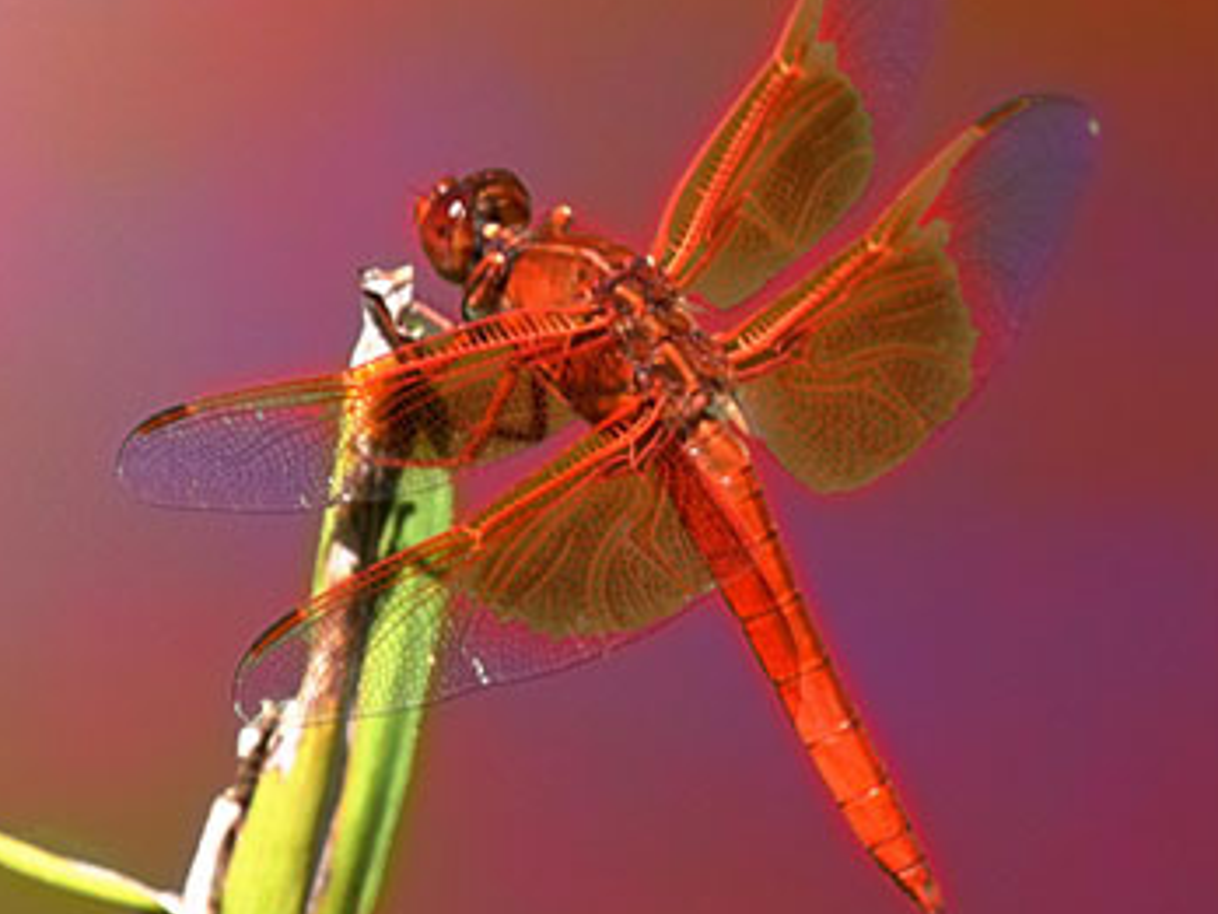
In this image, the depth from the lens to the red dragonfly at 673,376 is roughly 18.0 cm.
